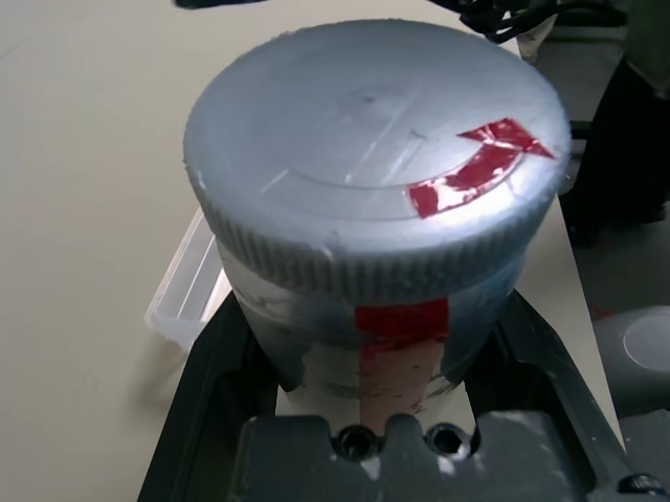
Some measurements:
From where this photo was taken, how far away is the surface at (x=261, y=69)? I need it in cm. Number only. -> 6.9
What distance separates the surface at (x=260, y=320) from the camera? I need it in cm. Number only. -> 7.3
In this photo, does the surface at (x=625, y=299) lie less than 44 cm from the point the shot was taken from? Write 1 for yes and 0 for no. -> 0
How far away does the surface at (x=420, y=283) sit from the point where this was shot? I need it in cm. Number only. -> 5.5
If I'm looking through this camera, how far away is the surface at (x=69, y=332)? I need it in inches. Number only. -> 9.7
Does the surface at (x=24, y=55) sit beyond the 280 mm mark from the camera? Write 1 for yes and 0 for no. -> 1
